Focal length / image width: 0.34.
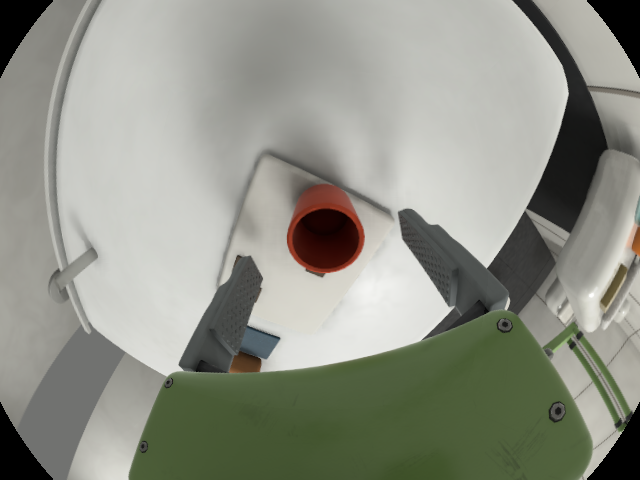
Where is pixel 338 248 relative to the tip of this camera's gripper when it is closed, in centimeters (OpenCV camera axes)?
(0.9, 0.1, 0.1)

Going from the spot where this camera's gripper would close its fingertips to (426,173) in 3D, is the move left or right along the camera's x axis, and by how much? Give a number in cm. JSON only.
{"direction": "right", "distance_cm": 8.5}

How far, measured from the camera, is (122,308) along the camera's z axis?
24.4 cm

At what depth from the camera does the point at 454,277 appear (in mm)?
73

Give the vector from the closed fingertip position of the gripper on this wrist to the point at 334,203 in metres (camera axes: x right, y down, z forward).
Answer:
(0.004, -0.024, -0.035)

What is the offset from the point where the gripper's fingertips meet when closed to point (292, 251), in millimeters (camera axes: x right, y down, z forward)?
(-20, 1, -23)

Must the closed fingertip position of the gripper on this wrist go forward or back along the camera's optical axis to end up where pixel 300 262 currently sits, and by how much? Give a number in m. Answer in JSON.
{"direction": "back", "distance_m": 0.020}

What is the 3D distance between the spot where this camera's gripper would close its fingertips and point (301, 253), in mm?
21

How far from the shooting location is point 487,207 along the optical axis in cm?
17.1

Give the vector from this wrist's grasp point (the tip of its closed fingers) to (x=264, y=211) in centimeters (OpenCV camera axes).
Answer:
(-4.8, -2.8, 1.9)

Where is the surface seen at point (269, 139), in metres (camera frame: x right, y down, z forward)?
(-0.038, -0.076, 0.149)

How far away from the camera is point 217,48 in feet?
0.364

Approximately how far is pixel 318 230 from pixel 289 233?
0.054 meters

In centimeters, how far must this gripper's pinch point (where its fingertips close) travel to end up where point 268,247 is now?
5.8

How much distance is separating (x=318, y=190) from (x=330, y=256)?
4.4 cm

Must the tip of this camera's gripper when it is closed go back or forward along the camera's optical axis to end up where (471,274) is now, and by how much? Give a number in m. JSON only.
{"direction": "back", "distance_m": 0.081}

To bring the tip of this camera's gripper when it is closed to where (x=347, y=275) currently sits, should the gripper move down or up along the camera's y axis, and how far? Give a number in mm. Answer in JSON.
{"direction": "down", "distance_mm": 27}

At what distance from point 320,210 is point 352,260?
0.175 feet

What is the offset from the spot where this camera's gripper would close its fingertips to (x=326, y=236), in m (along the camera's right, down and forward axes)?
(0.001, -0.008, 0.023)

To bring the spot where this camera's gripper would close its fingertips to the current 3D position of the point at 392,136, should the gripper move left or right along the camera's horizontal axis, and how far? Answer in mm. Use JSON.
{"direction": "right", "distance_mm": 52}
